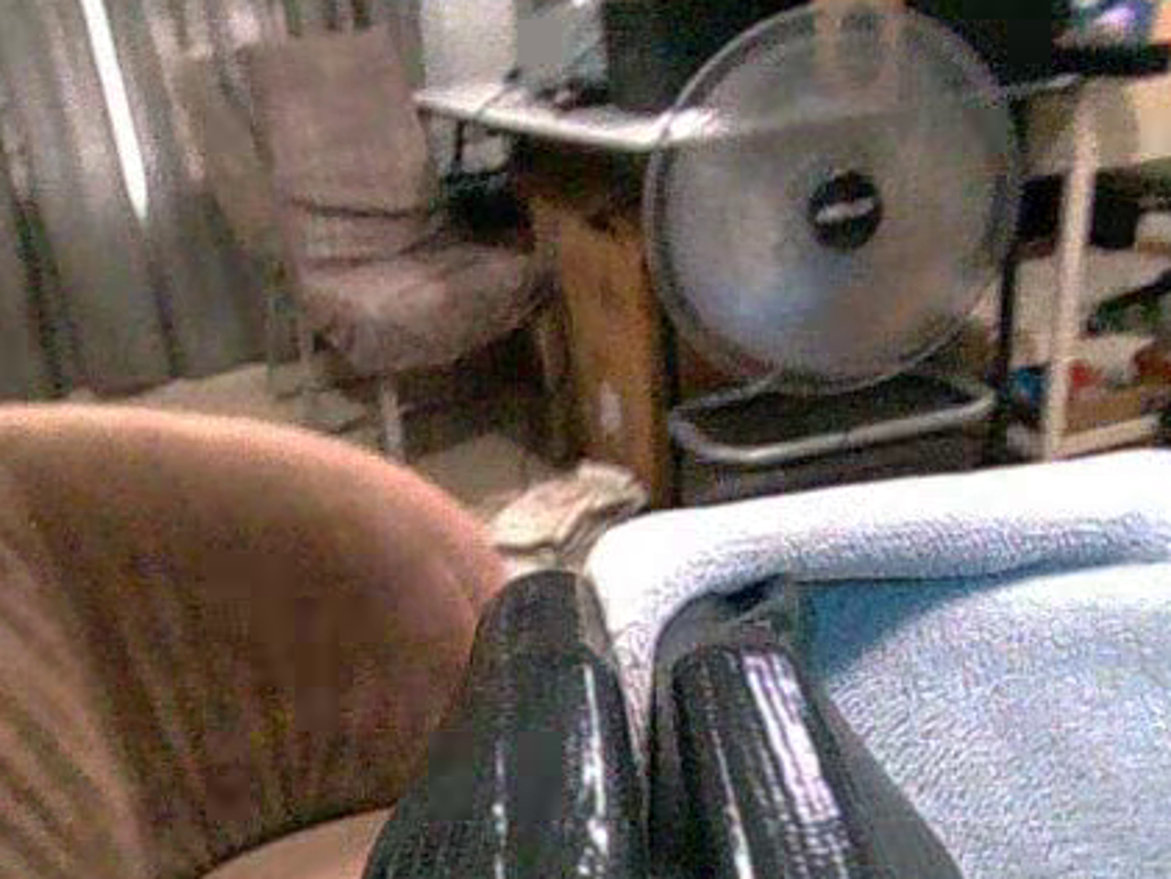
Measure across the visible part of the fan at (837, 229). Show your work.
Physical size ~ 43.7 cm
Edges: (648, 254), (1015, 206)
Apparent size = sqrt((1015 - 648)**2 + (254 - 206)**2) = 370 px
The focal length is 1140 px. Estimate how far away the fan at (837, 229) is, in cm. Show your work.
Distance from the camera = focal length * physical size / apparent size = 1140 * 43.7 / 370 = 134.6 cm
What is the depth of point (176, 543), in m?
0.766
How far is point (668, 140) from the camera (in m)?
1.311
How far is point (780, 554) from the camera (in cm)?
9.6
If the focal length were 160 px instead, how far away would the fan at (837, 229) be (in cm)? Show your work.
Distance from the camera = focal length * physical size / apparent size = 160 * 43.7 / 370 = 18.9 cm
